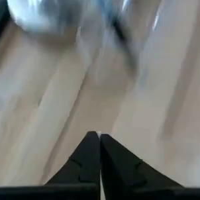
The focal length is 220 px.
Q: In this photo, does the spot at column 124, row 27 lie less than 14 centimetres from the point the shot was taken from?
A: No
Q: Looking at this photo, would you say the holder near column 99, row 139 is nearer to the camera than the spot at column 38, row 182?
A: Yes
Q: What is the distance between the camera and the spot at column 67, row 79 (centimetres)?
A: 24.4 centimetres
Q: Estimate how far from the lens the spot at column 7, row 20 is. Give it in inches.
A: 11.0 inches
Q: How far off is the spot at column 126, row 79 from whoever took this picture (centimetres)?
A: 23.0 centimetres
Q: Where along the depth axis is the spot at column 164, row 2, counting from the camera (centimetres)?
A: 25.6 centimetres
